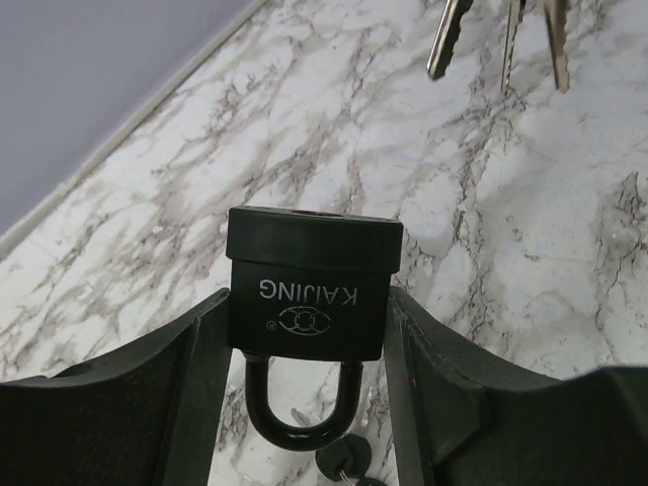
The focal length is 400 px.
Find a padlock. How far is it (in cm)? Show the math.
Pixel: (311, 272)
Edge pixels: (231, 278), (388, 292)
Apparent size = √((388 − 231)² + (292 − 278)²) = 158 px
True size ≈ 5.1 cm
Depth = focal length × true size / apparent size = 400 × 5.1 / 158 = 12.9 cm
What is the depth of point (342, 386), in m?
0.138
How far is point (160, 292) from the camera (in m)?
0.344
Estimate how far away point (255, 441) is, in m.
0.262
